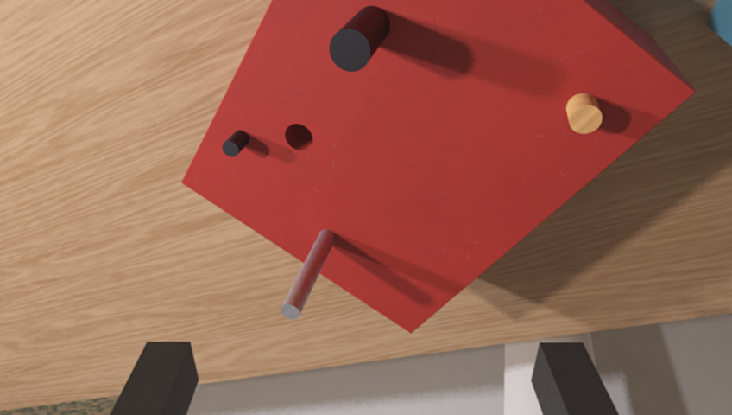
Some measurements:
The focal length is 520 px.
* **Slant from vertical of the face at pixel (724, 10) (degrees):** 0
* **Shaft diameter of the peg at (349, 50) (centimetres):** 1.5
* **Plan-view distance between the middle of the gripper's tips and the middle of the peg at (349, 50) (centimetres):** 5.6
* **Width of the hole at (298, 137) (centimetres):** 1.4
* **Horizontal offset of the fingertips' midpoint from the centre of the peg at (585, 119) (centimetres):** 6.3
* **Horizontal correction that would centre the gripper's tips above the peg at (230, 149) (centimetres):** 9.0
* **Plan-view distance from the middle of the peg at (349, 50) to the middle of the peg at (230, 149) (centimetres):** 8.5
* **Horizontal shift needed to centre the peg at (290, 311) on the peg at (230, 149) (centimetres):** 6.6
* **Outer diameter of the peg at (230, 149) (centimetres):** 0.8
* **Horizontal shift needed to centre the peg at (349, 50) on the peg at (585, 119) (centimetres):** 8.8
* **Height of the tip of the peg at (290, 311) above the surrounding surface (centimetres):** 5.6
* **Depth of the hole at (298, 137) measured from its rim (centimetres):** 1.4
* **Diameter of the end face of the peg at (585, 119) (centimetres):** 1.1
